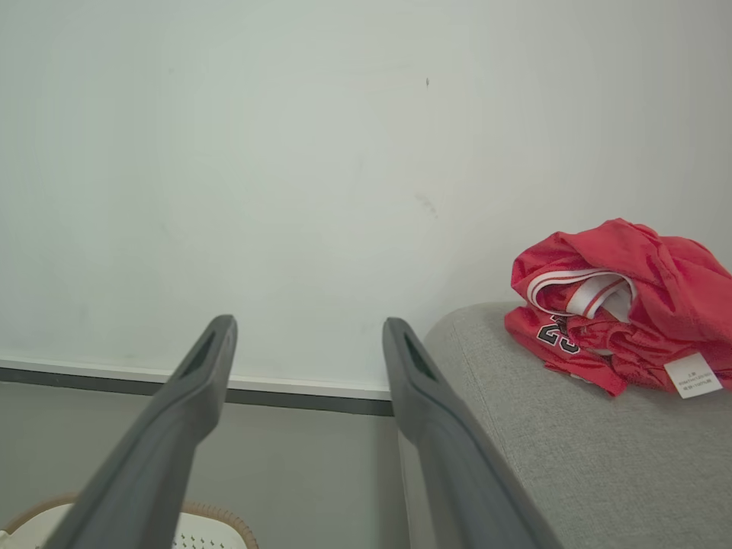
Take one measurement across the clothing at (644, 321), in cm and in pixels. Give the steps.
True size ≈ 13.5 cm
Edges: (640, 224), (648, 387)
Size in the image = √((648 − 640)² + (387 − 224)²) = 163 px
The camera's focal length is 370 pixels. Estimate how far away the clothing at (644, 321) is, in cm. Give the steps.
Distance from the camera = focal length × true size / size in the image = 370 × 13.5 / 163 = 30.6 cm
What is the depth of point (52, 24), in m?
0.503
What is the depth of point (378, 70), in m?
0.488
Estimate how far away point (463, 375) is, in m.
0.385
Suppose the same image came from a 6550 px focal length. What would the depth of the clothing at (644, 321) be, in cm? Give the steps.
Distance from the camera = focal length × true size / size in the image = 6550 × 13.5 / 163 = 542.5 cm
